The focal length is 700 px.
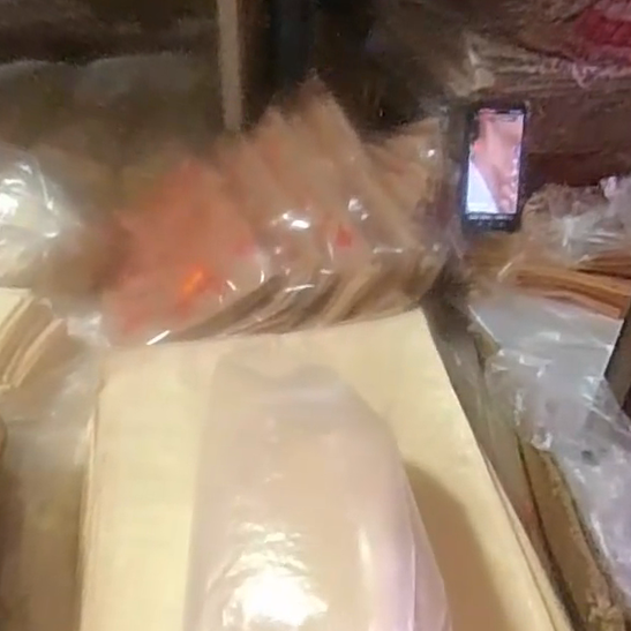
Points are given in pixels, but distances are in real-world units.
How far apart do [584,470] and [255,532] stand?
0.316 metres

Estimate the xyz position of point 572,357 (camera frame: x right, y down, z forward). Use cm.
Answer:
(22.7, 3.8, 60.1)

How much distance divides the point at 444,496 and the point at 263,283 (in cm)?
31.6

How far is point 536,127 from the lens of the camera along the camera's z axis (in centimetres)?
90.2

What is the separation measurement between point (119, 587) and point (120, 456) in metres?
0.129

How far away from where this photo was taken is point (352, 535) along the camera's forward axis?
402 millimetres

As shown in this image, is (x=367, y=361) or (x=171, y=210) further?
(x=171, y=210)

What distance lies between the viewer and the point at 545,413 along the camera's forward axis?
61.5 centimetres

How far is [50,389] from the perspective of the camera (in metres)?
0.724

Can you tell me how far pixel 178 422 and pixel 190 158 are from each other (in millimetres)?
447

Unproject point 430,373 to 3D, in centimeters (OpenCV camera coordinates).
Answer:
(11.4, 5.8, 67.4)

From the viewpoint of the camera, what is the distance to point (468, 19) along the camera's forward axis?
0.899 m

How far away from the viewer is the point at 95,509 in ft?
1.886

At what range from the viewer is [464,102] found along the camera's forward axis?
2.896 feet

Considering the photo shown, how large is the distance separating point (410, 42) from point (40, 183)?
519 mm

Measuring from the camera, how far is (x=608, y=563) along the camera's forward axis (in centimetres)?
50.8

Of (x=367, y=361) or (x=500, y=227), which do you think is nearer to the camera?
(x=367, y=361)

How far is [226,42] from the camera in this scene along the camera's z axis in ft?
2.904

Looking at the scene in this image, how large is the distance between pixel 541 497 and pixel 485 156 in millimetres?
443

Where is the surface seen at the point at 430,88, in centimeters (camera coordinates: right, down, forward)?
(15.5, -29.6, 94.2)
